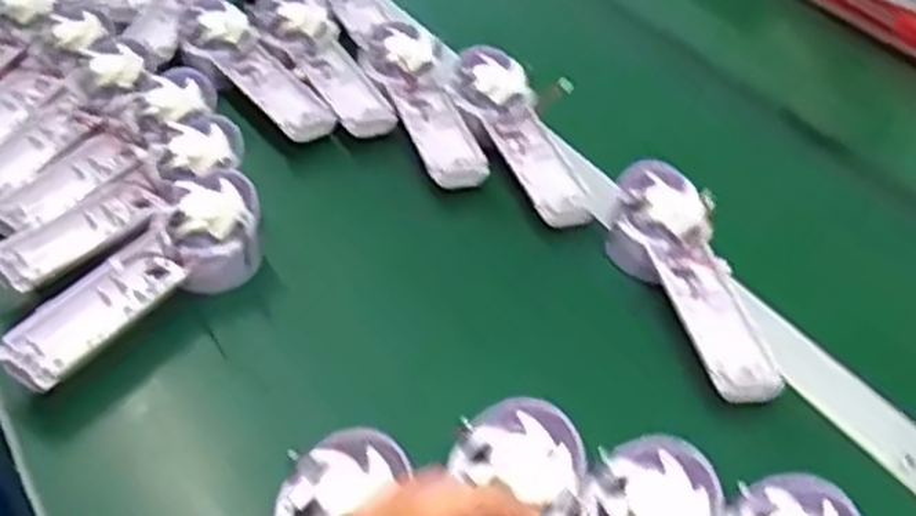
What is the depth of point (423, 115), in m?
0.706
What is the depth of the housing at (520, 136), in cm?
69.1
